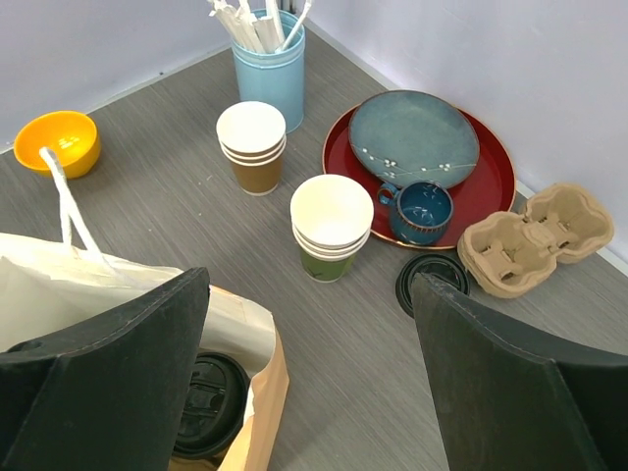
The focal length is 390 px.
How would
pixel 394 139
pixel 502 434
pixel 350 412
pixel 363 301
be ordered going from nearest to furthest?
pixel 502 434
pixel 350 412
pixel 363 301
pixel 394 139

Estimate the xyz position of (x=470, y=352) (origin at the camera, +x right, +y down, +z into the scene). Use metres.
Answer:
(0.038, 0.029, 0.094)

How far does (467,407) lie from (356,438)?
0.386m

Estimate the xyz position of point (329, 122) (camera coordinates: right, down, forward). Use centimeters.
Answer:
(2.3, -19.5, 66.4)

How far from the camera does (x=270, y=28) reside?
1.560ft

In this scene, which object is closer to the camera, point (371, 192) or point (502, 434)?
point (502, 434)

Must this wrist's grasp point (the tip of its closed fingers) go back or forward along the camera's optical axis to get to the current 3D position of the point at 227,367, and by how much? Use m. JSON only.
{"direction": "forward", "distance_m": 0.192}

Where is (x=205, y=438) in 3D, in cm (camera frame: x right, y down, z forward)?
(-8.9, 16.3, 30.6)

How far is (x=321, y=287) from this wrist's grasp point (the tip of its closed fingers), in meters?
0.372

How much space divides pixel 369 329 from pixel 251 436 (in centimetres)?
31.1

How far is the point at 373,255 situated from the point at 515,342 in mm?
467

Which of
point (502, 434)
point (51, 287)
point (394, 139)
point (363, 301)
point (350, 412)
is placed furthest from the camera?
point (394, 139)

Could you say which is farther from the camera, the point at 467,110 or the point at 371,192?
the point at 467,110

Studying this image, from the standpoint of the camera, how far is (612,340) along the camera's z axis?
498mm

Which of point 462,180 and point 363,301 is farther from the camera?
point 462,180

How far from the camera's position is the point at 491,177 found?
2.026 feet

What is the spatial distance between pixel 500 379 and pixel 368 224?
327 mm

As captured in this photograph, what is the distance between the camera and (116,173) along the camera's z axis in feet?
1.942

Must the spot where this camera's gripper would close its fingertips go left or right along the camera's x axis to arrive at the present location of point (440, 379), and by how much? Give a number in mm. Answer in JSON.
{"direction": "right", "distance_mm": 40}

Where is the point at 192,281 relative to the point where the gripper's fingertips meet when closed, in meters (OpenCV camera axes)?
(-0.039, -0.002, -0.020)

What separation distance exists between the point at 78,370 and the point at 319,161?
57.3cm

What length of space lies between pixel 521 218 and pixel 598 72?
19.9cm

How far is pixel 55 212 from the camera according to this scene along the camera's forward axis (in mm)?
555

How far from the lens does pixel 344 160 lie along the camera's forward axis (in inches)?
24.11

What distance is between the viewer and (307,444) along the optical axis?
0.428 meters

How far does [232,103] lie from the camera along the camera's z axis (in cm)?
67.5

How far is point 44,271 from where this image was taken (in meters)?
0.275
